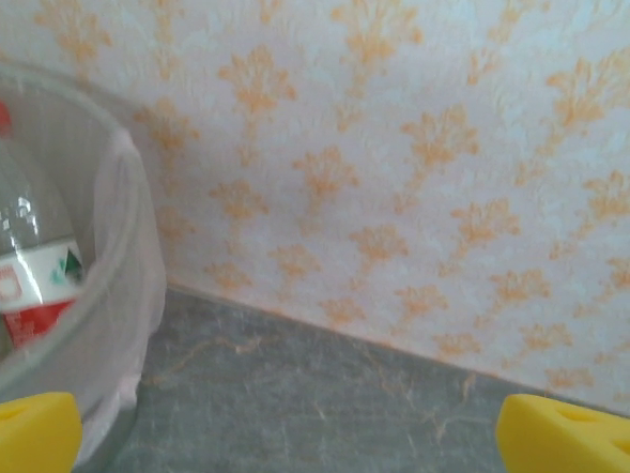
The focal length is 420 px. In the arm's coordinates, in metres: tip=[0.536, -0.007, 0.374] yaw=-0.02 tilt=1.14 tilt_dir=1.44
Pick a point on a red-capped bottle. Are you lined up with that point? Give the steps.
Red-capped bottle: pixel (13, 206)
Where the gripper would land if it went straight down: below the picture
Error right in the picture ≈ -0.154 m
Error up in the picture ≈ 0.164 m
Picture right, in the arm's axes = (cos(yaw), sin(yaw)) = (cos(-0.02), sin(-0.02)) = (1.000, -0.020)
Picture up, in the arm's axes = (-sin(yaw), cos(yaw)) = (0.020, 1.000)
Move = error right * picture right + error up * picture up = -0.154 * (1.000, -0.020) + 0.164 * (0.020, 1.000) = (-0.151, 0.167) m
Target = tip + move = (0.536, -0.007) + (-0.151, 0.167) = (0.385, 0.160) m
Distance to move = sqrt((-0.151)^2 + 0.167^2) = 0.225 m
Lined up (within 0.02 m)? 0.225 >= 0.02, so no
